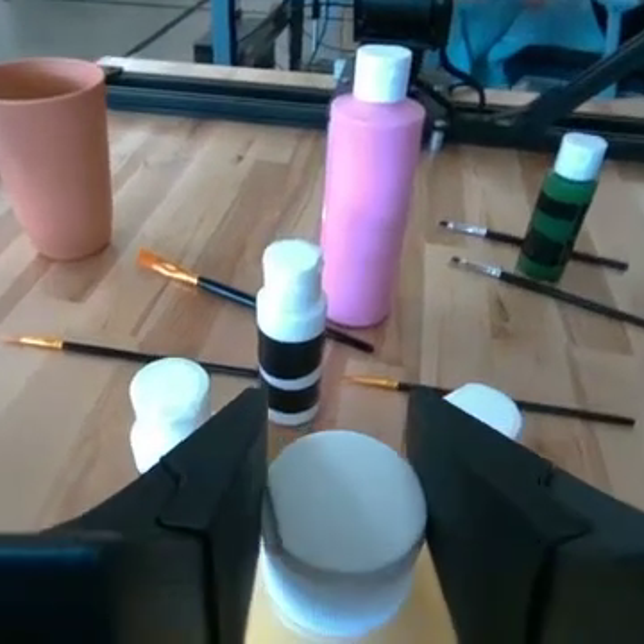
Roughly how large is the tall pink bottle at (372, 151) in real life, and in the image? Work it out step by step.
True span ~ 16.3 cm
Edges: (351, 326), (386, 46)
Span in pixels = sqrt((386 - 351)**2 + (326 - 46)**2) = 282 px
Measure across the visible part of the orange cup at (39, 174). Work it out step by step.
True span ~ 13.3 cm
Edges: (32, 59), (44, 254)
Span in pixels = sqrt((44 - 32)**2 + (254 - 59)**2) = 195 px
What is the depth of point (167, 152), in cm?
57.2
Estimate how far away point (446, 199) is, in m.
0.510
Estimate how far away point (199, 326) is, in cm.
37.4
